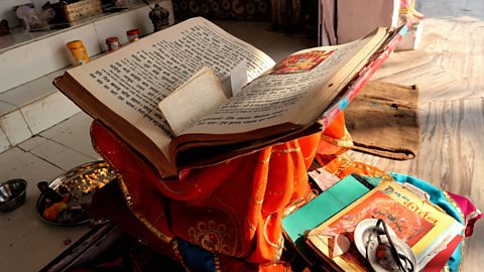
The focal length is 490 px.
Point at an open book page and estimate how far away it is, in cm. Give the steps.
Pixel: (162, 72)
Endpoints: (94, 96), (247, 43)
Size in pixels = sqrt((247 - 94)^2 + (96 - 43)^2) = 162 px
Real size: about 22.2 cm
Depth = focal length * real size / size in pixels = 490 * 22.2 / 162 = 67.1 cm
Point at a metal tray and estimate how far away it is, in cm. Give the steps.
Pixel: (77, 191)
Endpoints: (45, 222), (106, 162)
Size in pixels = sqrt((106 - 45)^2 + (222 - 162)^2) = 86 px
Real size: about 18.4 cm
Depth = focal length * real size / size in pixels = 490 * 18.4 / 86 = 104.8 cm
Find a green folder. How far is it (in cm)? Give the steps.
Pixel: (322, 212)
Endpoints: (290, 239), (357, 179)
Size in pixels = sqrt((357 - 290)^2 + (239 - 179)^2) = 90 px
Real size: about 13.7 cm
Depth = focal length * real size / size in pixels = 490 * 13.7 / 90 = 74.6 cm
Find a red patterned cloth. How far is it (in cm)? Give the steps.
Pixel: (218, 195)
Endpoints: (121, 189), (305, 195)
Size in pixels = sqrt((305 - 121)^2 + (195 - 189)^2) = 184 px
Real size: about 23.8 cm
Depth = focal length * real size / size in pixels = 490 * 23.8 / 184 = 63.4 cm
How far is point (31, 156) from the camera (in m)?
1.248
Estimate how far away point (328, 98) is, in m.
0.519
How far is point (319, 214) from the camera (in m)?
0.750
